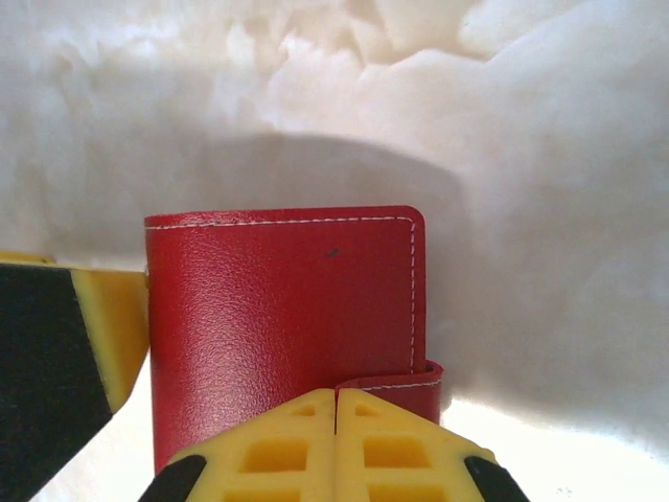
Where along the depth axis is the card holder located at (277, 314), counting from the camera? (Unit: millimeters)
97 mm.
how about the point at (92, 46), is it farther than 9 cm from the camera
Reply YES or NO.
YES.
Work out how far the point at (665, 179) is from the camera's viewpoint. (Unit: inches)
3.8 in.
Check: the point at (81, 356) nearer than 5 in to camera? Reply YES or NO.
YES.
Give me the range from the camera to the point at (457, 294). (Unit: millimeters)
118 mm.
